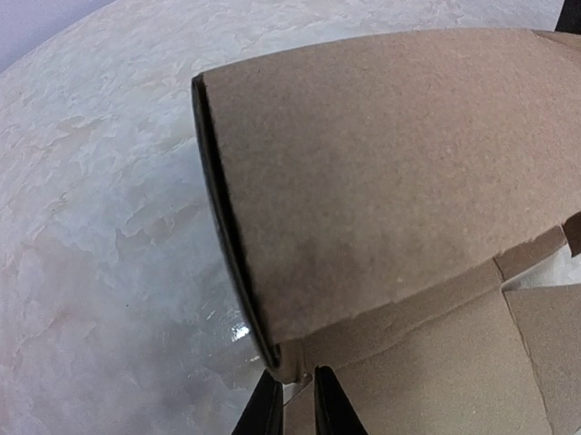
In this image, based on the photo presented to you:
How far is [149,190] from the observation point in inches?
6.80

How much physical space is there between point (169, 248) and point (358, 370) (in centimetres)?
10.7

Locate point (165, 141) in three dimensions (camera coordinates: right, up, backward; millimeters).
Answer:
(-77, 46, -187)

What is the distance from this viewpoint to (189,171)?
0.177 meters

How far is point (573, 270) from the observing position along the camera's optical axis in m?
0.140

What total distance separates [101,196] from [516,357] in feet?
0.796

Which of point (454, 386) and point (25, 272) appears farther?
point (25, 272)

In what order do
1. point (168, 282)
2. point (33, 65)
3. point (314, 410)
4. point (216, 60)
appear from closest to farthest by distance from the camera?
point (314, 410) < point (168, 282) < point (216, 60) < point (33, 65)

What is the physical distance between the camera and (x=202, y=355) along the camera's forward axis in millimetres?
135

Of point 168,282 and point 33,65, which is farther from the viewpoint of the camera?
point 33,65

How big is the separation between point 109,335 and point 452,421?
0.168 meters

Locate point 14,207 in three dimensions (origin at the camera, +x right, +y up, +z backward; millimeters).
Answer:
(-197, 7, -175)

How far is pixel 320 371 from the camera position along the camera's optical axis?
0.086 m

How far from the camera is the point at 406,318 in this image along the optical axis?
13.4 cm

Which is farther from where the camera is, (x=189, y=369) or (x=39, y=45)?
(x=39, y=45)

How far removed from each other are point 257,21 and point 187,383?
0.263 meters

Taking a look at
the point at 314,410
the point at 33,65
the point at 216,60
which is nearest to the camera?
the point at 314,410

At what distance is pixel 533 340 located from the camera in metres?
0.124

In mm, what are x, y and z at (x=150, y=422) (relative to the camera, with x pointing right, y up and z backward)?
(-65, -95, -121)

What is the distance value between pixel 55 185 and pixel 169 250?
10.6 cm

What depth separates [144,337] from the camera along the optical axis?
13.9 centimetres

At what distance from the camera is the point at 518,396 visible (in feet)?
0.373

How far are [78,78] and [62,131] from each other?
6.5cm
